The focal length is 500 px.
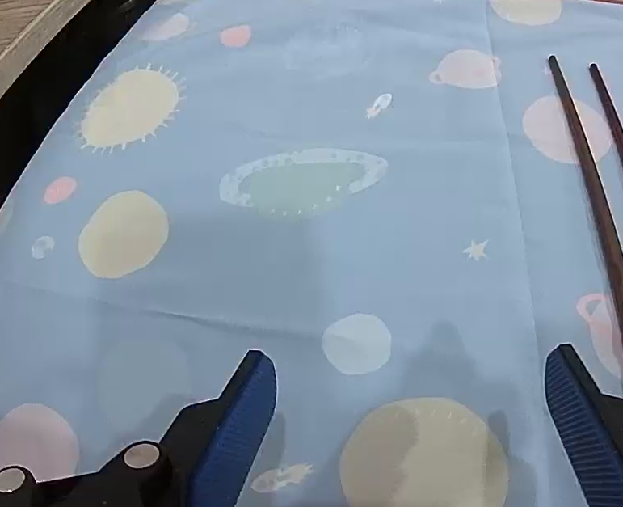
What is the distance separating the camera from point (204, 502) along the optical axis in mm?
79

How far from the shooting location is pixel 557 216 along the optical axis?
0.190 metres

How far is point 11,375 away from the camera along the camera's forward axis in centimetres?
18.7

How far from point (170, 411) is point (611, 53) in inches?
11.86

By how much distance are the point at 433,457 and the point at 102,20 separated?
44.4cm

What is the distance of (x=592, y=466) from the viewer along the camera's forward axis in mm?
76

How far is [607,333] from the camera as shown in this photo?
0.160 meters

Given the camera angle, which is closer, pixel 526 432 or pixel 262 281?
pixel 526 432

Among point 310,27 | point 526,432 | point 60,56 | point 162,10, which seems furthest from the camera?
point 60,56

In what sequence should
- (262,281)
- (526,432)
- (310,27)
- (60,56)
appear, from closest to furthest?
1. (526,432)
2. (262,281)
3. (310,27)
4. (60,56)

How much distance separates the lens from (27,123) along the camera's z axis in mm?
547

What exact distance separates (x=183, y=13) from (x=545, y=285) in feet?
0.981

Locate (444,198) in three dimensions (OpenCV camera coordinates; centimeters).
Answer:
(5.6, -2.3, 20.5)

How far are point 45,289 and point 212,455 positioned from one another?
0.162m

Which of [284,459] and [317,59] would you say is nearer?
[284,459]

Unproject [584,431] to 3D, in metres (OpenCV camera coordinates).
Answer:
(0.052, 0.037, 0.083)

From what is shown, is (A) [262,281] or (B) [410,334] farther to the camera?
(A) [262,281]

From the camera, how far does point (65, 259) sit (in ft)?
0.709

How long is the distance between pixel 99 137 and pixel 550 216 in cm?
23.8

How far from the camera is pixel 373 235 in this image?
0.199m

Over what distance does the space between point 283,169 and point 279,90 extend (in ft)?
0.188

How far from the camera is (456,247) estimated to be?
19.0cm

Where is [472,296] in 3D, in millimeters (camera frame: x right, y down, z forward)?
(59, 16, 178)
